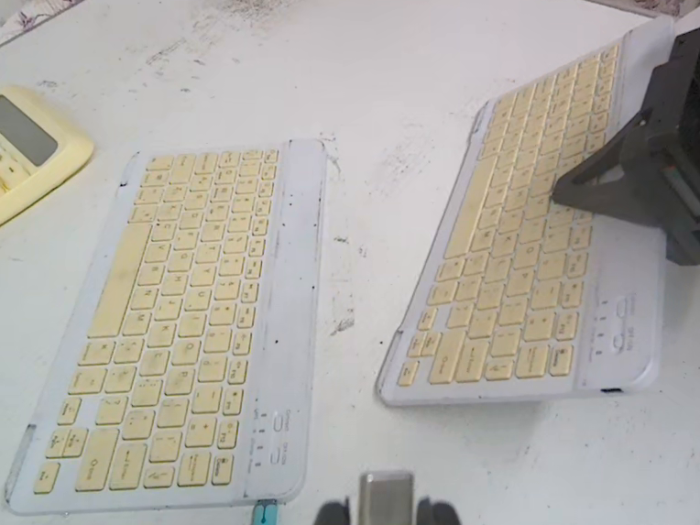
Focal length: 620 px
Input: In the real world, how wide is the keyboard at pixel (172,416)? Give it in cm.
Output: I'd put it at 14.8 cm.
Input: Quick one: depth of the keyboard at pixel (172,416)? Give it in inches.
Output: 12.7 in.
